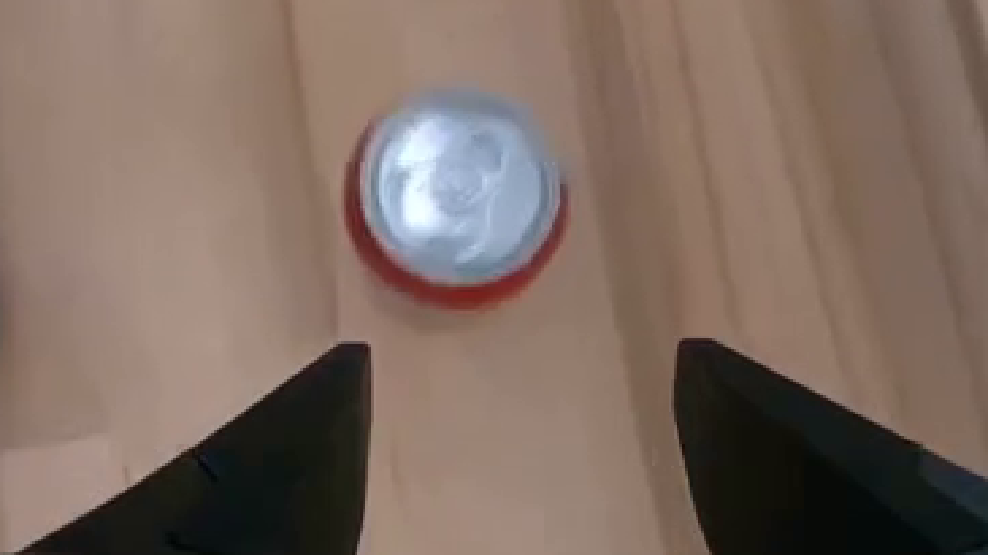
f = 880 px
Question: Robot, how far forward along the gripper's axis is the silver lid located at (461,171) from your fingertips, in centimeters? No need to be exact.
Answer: About 13 cm

